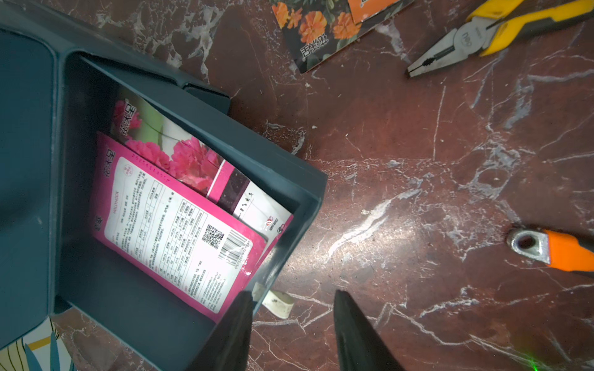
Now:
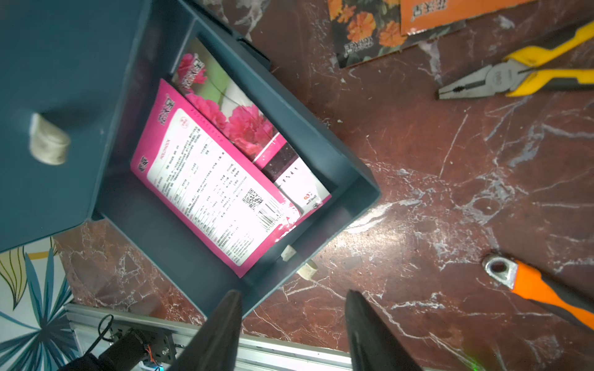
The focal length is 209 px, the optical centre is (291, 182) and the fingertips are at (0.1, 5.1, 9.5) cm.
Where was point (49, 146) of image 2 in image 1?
out of view
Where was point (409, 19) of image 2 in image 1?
[359, 6]
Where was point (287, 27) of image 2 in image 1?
[240, 47]
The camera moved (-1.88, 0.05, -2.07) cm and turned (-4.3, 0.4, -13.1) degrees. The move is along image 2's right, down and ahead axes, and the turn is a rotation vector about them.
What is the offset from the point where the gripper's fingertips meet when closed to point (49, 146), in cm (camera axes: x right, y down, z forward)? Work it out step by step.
In image 1: out of view, so can't triangulate
Depth by eye ≈ 10.4 cm
Right of the camera = (x − centre x) × depth / focal length = (49 − 291) × 10.4 / 209 = -12.0 cm
Down from the camera = (y − centre y) × depth / focal length = (146 − 182) × 10.4 / 209 = -1.8 cm
Offset = (right, down, depth) − fingertips = (-12.0, -1.8, 10.4) − (0.1, 5.1, 9.5) = (-12.1, -6.9, 0.9) cm
Is that point where the fingertips would close? no
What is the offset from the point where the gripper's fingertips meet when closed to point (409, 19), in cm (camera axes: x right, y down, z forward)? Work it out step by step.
In image 1: (359, 6)
Lens distortion: small
Corrected for the turn = (359, 6) rotated by (4.3, -0.4, 13.1) degrees = (404, 0)
Parallax in y = 0 − 19 = -19 px
Pixels from centre = 0 − 182 = -182 px
Depth = (focal length × move down − pixels from centre × move ahead) / parallax = (209 × 0.05 − (-182) × (-2.07)) / (-19) = (10.45 − 376.74) / (-19) = -366.29 / (-19) = 19.3 cm
Right of the camera ≈ 10.9 cm
Down from the camera ≈ -14.1 cm
Offset = (right, down, depth) − fingertips = (10.9, -14.1, 19.3) − (0.1, 5.1, 9.5) = (10.8, -19.2, 9.8) cm
Is that point where the fingertips would close? no
